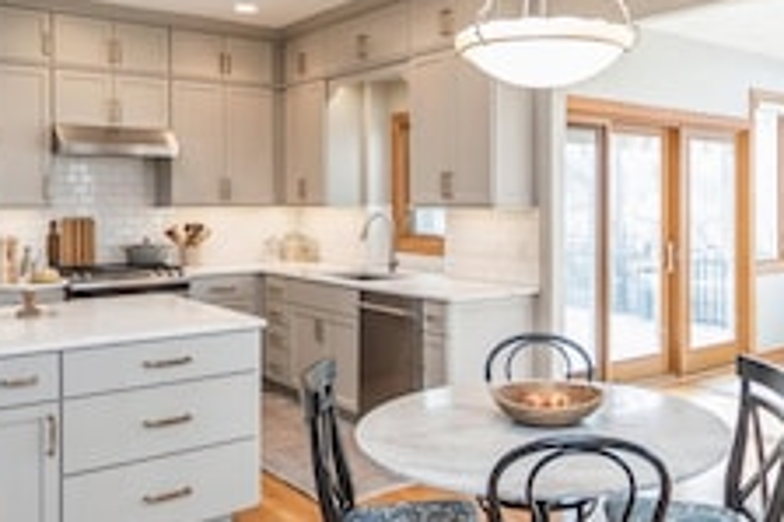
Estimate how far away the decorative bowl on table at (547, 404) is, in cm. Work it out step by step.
Edge pixels: (492, 398), (603, 398)
Real size ≈ 32.4 cm
Size in pixels = 603 - 492 = 111 px
Focal length ≈ 860 px
Distance from the camera = focal length · real size / size in pixels = 860 · 32.4 / 111 = 251.0 cm
